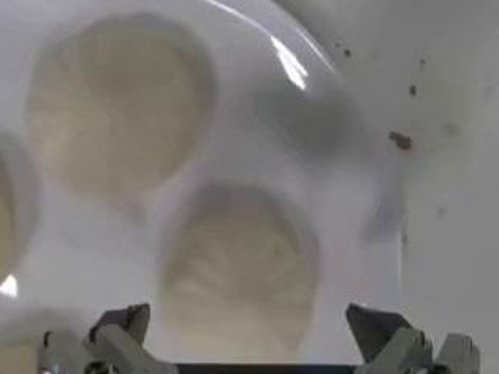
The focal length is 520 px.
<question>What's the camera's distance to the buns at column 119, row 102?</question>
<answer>It's about 26.0 cm away.</answer>
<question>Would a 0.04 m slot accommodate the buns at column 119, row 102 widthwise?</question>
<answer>No.</answer>
